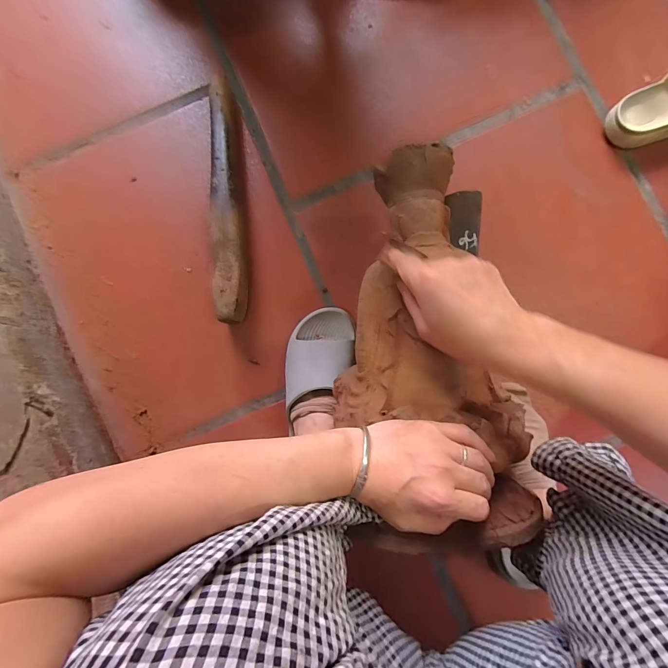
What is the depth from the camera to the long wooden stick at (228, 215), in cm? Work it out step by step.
Opposite edges: (220, 74), (233, 325)
True size across the view ≈ 38.8 cm
Size in the image = sqrt((233 - 220)^2 + (325 - 74)^2) = 251 px
Focal length ≈ 360 px
Depth = focal length * true size / size in the image = 360 * 38.8 / 251 = 55.6 cm
